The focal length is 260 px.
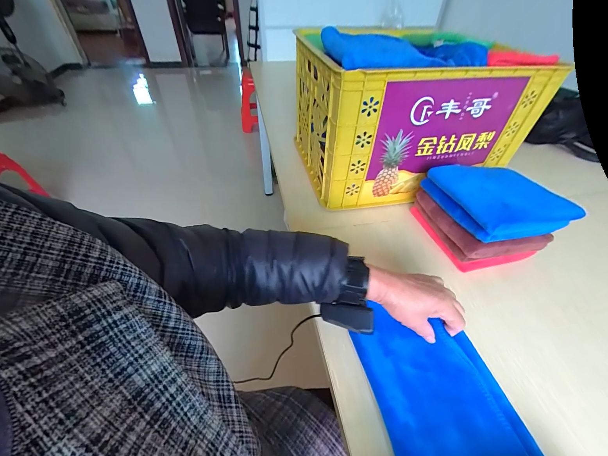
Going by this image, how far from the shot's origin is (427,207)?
0.53 m

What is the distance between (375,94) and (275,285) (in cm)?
35.6

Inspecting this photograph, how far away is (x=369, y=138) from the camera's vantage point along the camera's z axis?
1.640 feet

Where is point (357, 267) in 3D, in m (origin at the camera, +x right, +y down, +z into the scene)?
(0.068, 0.050, 0.338)

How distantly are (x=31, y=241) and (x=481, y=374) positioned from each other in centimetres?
47.5

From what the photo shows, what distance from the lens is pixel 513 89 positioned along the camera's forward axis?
508 millimetres

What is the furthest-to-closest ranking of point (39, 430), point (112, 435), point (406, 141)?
1. point (406, 141)
2. point (112, 435)
3. point (39, 430)

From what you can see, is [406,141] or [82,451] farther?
[406,141]

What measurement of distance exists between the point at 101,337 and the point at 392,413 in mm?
311

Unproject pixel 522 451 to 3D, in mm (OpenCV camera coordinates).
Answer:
(245, 251, 296)

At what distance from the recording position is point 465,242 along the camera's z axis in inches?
17.65

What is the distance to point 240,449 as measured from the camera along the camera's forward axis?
17.0 cm

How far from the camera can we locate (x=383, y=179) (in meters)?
0.58

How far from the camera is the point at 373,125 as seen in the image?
18.90 inches

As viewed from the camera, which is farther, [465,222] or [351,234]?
[351,234]

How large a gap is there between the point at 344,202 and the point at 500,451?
458 millimetres

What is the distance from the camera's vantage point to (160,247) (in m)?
0.23

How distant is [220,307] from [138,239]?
0.16 metres

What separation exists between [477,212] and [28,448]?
50.5 cm

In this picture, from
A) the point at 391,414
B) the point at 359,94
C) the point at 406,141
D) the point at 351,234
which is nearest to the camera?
the point at 391,414

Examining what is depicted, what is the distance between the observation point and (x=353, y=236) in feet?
1.92

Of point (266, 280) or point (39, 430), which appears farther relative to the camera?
point (266, 280)

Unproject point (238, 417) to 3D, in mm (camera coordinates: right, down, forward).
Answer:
(-47, 137, 191)
